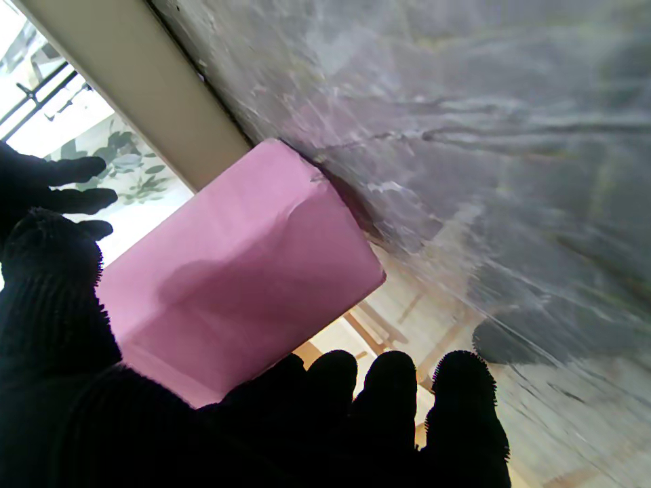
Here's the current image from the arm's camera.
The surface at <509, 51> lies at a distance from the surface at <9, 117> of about 59 inches.
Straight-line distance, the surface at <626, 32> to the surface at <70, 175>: 14 inches.
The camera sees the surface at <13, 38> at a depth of 72 inches.
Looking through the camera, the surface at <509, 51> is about 2 inches away.
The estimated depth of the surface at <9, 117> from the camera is 42 inches.
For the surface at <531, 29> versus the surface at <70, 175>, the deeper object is the surface at <70, 175>.
